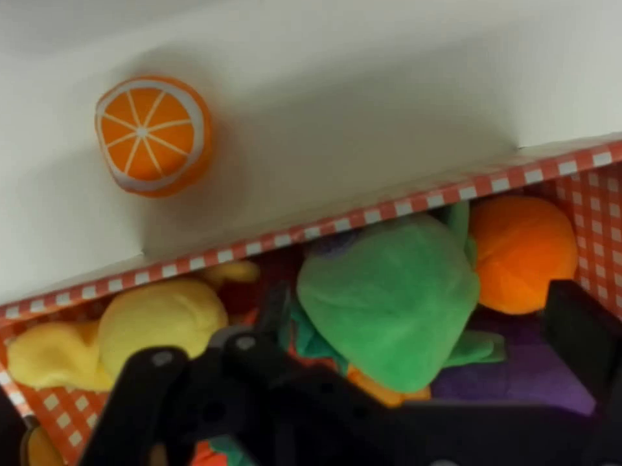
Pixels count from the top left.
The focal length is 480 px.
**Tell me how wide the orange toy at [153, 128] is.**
5.0 centimeters

